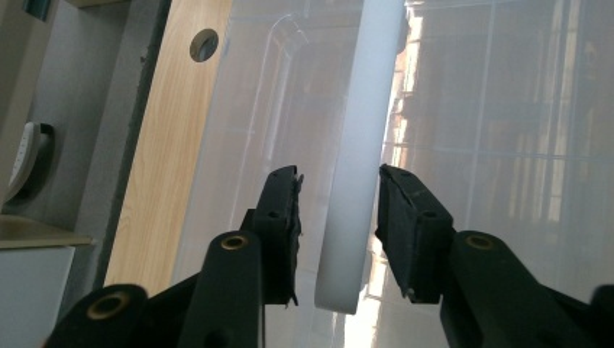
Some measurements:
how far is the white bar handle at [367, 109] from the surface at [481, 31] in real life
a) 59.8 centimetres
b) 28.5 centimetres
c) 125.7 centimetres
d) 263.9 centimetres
b

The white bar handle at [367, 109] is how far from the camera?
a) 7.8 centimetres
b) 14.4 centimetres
a

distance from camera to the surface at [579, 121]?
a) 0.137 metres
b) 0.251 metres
b

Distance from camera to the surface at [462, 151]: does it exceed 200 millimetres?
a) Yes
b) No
a

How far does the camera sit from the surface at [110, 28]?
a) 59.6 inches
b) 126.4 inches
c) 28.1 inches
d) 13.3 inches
a

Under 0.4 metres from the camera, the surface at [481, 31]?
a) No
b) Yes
b

